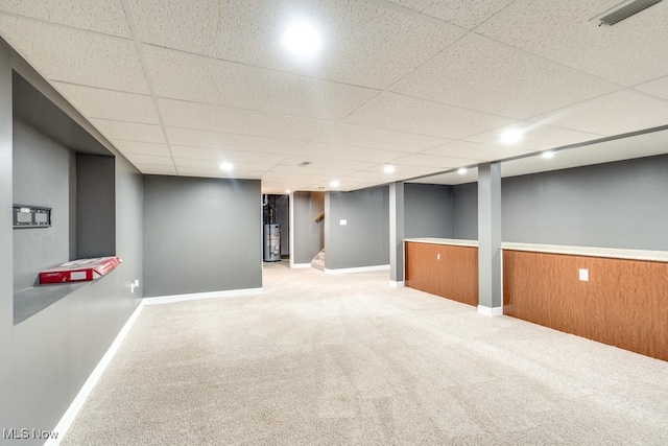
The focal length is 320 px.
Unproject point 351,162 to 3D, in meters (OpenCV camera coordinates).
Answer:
(0.23, -0.81, 4.25)

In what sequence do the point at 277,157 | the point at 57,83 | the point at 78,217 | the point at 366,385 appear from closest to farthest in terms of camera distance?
the point at 57,83, the point at 366,385, the point at 78,217, the point at 277,157

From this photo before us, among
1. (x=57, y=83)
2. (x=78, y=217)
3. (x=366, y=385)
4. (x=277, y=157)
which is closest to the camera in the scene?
(x=57, y=83)

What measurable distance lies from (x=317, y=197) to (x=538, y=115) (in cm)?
756

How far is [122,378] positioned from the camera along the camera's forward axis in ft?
8.68

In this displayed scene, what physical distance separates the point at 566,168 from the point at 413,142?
3859 mm

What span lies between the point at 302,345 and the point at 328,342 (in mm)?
285

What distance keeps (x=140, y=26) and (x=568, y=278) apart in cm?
448

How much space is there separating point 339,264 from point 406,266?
2225 mm

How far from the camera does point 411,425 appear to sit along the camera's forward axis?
1989 mm

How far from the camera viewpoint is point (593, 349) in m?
3.17

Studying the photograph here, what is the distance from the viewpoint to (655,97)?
2.13 metres

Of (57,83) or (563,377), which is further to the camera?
(563,377)

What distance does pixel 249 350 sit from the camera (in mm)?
3223

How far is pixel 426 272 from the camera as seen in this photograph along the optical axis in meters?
5.88

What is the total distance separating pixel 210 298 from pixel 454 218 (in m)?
5.99

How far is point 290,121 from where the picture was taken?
8.22 feet

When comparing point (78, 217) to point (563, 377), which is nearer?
point (563, 377)

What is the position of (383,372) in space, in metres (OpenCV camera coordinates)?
(0.42, 1.27, 2.70)

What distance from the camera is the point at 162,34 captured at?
135 cm

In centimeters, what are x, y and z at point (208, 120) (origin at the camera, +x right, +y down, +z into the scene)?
(-98, -80, 247)

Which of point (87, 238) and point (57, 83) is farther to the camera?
point (87, 238)

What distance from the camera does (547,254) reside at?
154 inches
